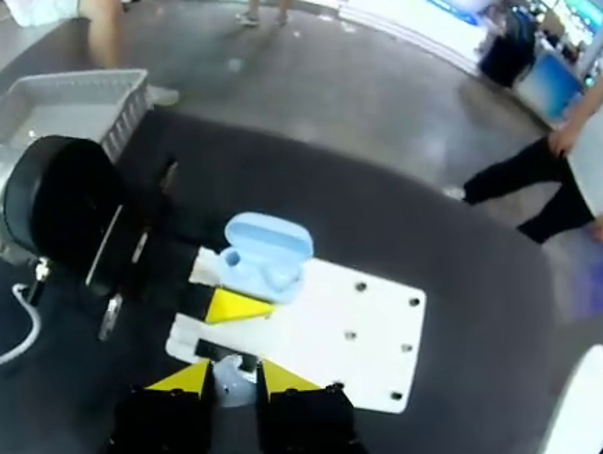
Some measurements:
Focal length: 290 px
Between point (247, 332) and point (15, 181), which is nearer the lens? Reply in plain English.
Of point (15, 181) and point (247, 332), nearest the camera position is point (15, 181).
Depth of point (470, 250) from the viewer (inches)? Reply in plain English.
Relative to the camera, point (470, 250) sits at a depth of 16 inches.
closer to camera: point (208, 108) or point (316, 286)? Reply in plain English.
Depth-wise, of point (208, 108) and point (316, 286), the nearer is point (316, 286).
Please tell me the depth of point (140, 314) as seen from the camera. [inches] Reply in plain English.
Point (140, 314) has a depth from the camera of 11 inches.
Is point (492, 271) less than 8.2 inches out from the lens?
No.
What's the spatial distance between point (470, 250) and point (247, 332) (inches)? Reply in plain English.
Measured in 3D, the distance from point (470, 250) to point (247, 332) is 14 inches.
